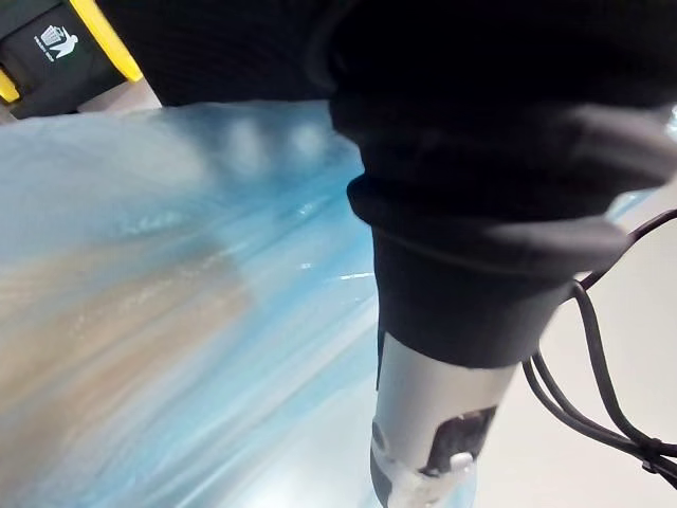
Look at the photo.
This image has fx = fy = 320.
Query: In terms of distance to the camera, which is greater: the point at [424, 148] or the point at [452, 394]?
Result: The point at [452, 394].
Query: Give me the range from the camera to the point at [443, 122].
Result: 6.5 centimetres.
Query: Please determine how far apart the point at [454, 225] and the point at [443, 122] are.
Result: 2.1 centimetres.
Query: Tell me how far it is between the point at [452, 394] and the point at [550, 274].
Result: 4.6 centimetres.
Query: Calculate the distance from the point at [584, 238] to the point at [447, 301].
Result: 3.2 centimetres.
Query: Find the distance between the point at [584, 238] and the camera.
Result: 6.7 centimetres.
